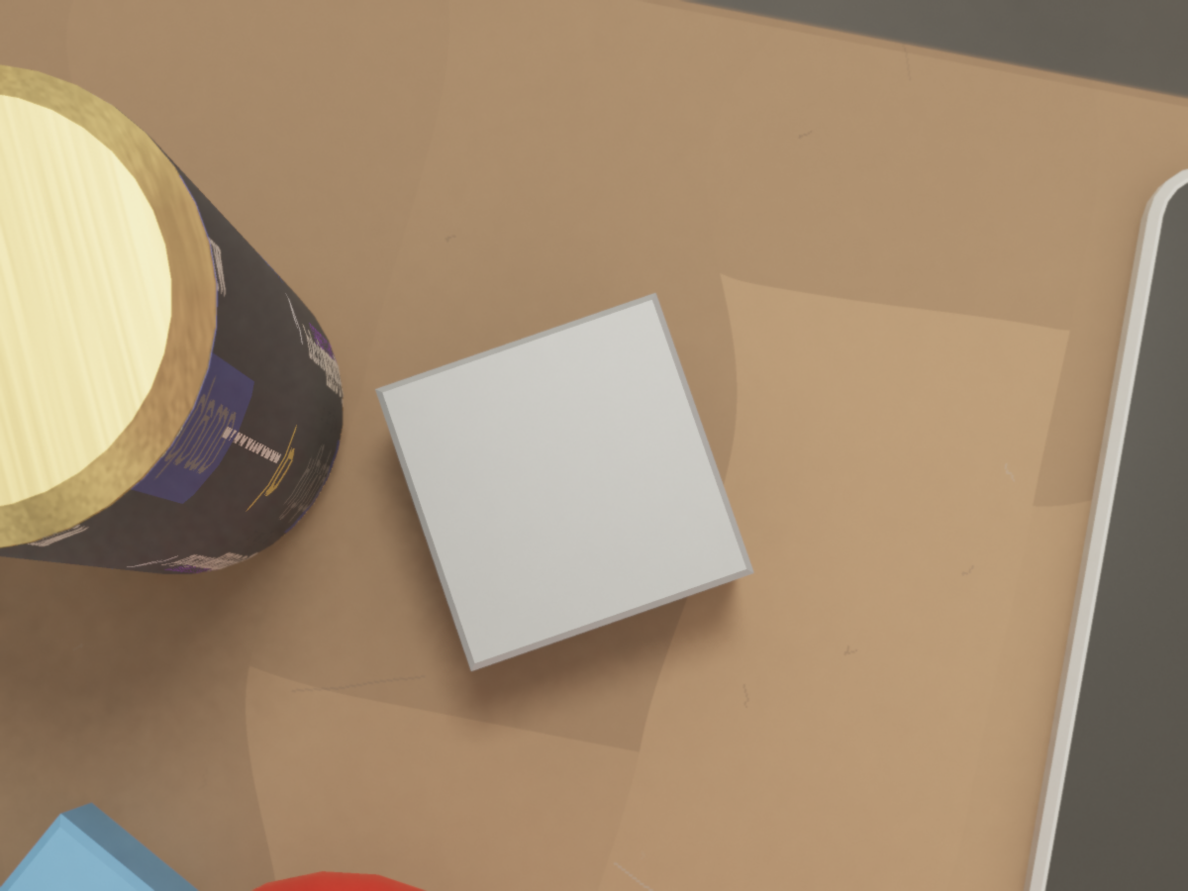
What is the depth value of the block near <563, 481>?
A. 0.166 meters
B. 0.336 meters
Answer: B. 0.336 meters
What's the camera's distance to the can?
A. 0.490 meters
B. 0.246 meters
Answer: B. 0.246 meters
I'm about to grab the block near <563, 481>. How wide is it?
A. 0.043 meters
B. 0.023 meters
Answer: A. 0.043 meters
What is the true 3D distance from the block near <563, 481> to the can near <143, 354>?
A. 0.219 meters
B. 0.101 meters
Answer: B. 0.101 meters
